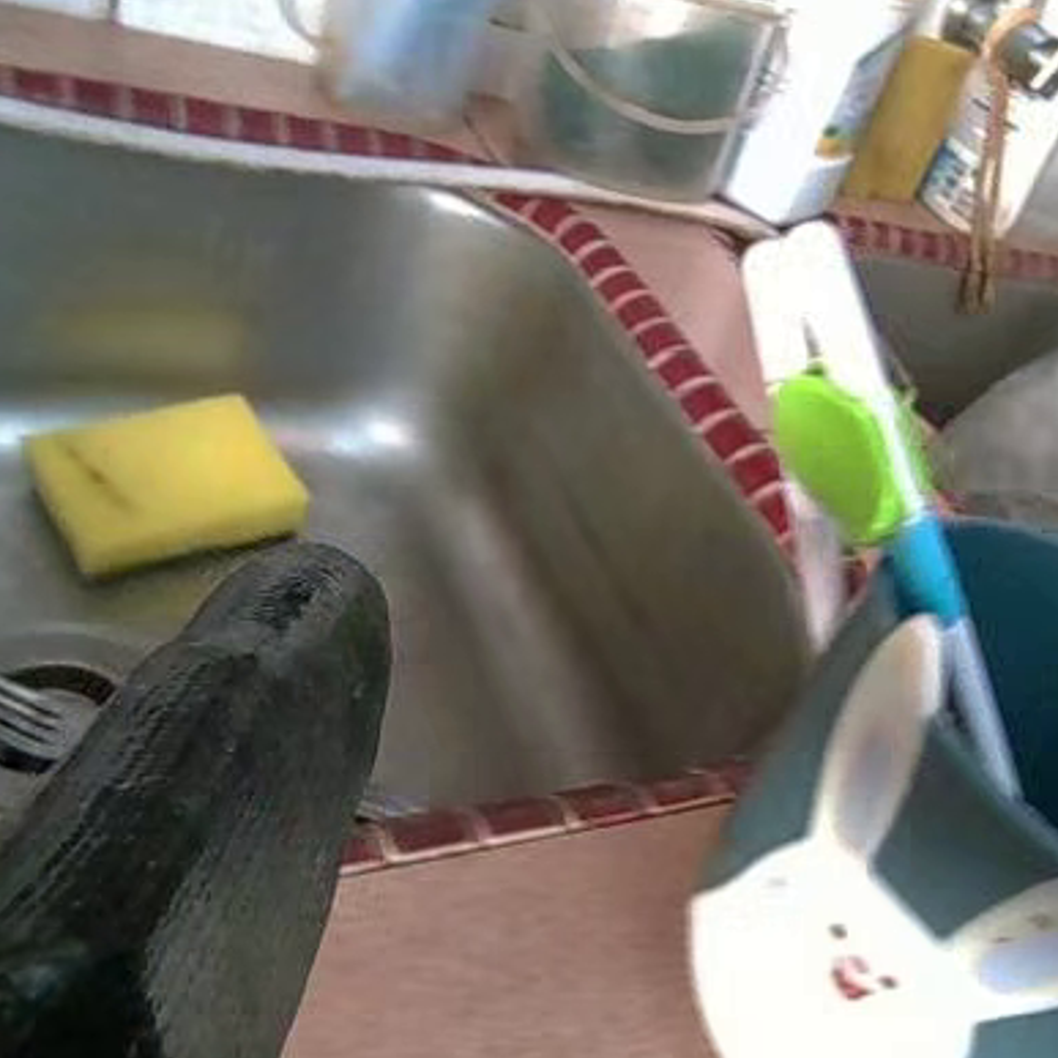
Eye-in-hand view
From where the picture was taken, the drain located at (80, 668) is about 0.41 meters away.
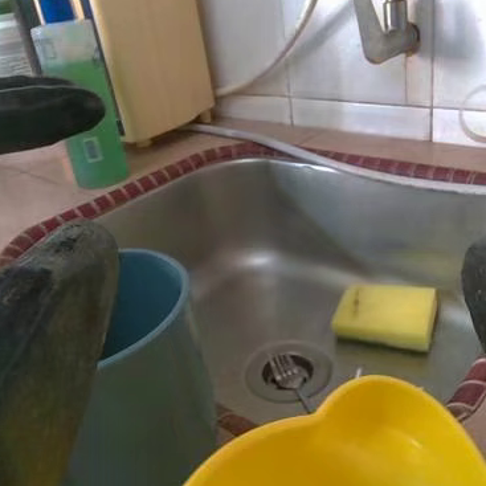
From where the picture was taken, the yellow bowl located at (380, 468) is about 0.15 meters away.
